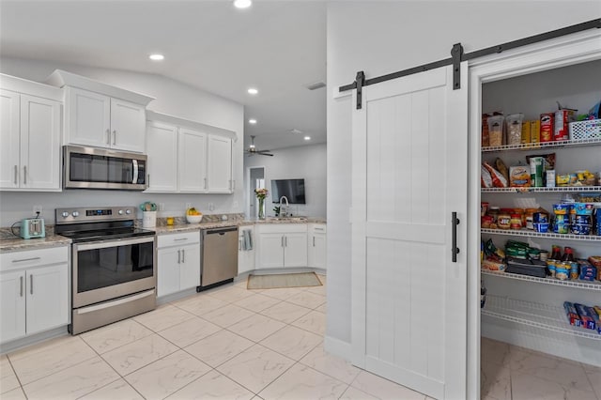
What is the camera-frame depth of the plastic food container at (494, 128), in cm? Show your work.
Edge pixels: (495, 115), (495, 146)
Physical size across the line of sight ≈ 25.5 cm
Apparent size = 146 − 115 = 31 px
Focal length ≈ 280 px
Distance = focal length × physical size ÷ apparent size = 280 × 25.5 ÷ 31 = 230.3 cm
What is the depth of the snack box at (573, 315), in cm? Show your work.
Edge pixels: (567, 301), (577, 326)
Physical size across the line of sight ≈ 19.6 cm
Apparent size = √((577 − 567)² + (326 − 301)²) = 27 px
Distance = focal length × physical size ÷ apparent size = 280 × 19.6 ÷ 27 = 203.3 cm
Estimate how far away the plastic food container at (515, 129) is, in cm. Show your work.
Edge pixels: (514, 113), (514, 145)
Physical size across the line of sight ≈ 24.8 cm
Apparent size = 145 − 113 = 32 px
Distance = focal length × physical size ÷ apparent size = 280 × 24.8 ÷ 32 = 217.0 cm
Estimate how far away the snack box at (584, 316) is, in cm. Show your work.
Edge pixels: (581, 304), (592, 329)
Physical size across the line of sight ≈ 19.0 cm
Apparent size = √((592 − 581)² + (329 − 304)²) = 27 px
Distance = focal length × physical size ÷ apparent size = 280 × 19.0 ÷ 27 = 197.0 cm
